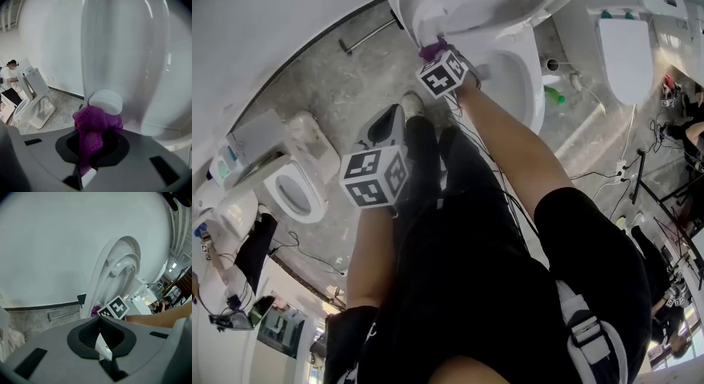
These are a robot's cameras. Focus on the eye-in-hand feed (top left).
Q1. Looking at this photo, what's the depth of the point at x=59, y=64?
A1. The camera is 24.8 inches from the point at x=59, y=64.

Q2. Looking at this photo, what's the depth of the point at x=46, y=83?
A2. The camera is 50.9 inches from the point at x=46, y=83.

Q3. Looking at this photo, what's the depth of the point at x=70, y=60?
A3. The camera is 21.4 inches from the point at x=70, y=60.

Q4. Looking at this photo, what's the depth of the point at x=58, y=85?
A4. The camera is 41.5 inches from the point at x=58, y=85.

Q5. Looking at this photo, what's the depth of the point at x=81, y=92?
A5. The camera is 34.1 inches from the point at x=81, y=92.

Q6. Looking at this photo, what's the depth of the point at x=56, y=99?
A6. The camera is 41.4 inches from the point at x=56, y=99.

